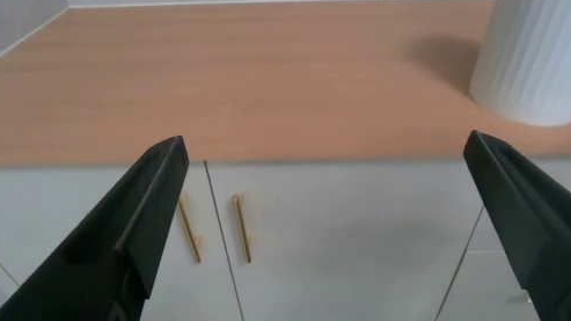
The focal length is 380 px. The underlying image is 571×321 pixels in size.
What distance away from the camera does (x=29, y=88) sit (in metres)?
0.621

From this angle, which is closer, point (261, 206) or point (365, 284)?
point (261, 206)

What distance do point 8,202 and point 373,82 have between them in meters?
0.567

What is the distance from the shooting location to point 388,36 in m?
0.745

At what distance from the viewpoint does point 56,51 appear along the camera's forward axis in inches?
29.28

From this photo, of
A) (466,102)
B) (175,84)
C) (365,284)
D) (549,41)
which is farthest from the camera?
(365,284)

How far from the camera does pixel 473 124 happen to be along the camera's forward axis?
1.597 feet

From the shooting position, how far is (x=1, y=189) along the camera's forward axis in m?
0.540

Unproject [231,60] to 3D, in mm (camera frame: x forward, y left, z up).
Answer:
(673, 95, 175)

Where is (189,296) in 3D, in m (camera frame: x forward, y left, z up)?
(0.737, 0.185, -0.262)

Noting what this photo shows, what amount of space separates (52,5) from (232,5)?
0.400 m

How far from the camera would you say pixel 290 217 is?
0.567 metres

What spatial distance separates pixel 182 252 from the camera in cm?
63.5

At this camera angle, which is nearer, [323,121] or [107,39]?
[323,121]

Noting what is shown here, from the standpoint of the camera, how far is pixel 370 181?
0.514 meters

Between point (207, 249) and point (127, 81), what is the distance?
0.995 feet

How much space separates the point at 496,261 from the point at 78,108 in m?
0.720

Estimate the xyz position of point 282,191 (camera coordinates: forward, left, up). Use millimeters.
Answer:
(528, 5, -43)

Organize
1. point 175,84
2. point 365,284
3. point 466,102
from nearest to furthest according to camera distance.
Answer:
point 466,102 → point 175,84 → point 365,284

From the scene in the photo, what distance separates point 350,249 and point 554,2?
43.2 cm

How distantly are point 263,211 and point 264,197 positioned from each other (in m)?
0.030

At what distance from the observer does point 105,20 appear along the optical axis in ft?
2.893
